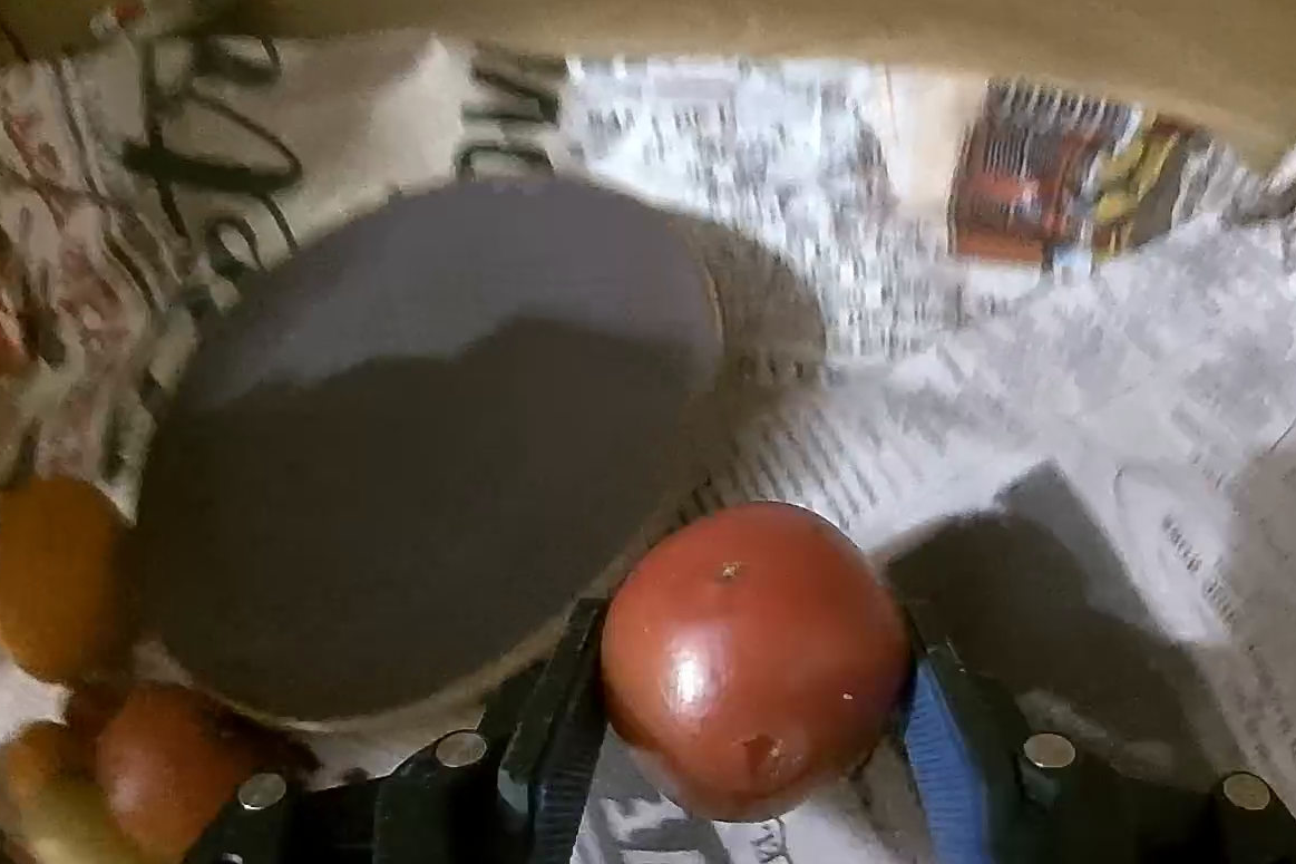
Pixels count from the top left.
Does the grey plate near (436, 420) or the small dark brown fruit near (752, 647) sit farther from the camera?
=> grey plate
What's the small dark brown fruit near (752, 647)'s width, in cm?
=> 4.3
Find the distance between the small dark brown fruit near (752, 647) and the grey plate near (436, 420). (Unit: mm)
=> 135
